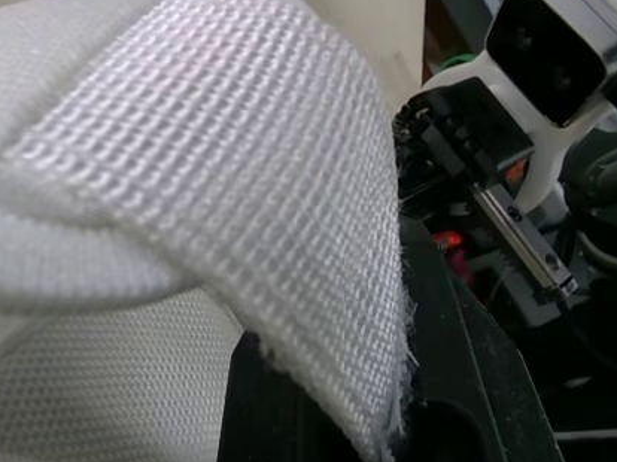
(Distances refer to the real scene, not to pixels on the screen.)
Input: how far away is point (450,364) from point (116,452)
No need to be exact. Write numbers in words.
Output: five centimetres
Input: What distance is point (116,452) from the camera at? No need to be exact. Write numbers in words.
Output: nine centimetres
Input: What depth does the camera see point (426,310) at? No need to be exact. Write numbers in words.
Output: seven centimetres
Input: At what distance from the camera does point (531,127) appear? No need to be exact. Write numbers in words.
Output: nineteen centimetres
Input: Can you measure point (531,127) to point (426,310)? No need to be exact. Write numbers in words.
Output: fifteen centimetres
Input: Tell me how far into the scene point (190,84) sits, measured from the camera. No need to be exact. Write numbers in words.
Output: six centimetres
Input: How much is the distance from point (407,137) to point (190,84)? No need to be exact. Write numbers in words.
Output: fifteen centimetres
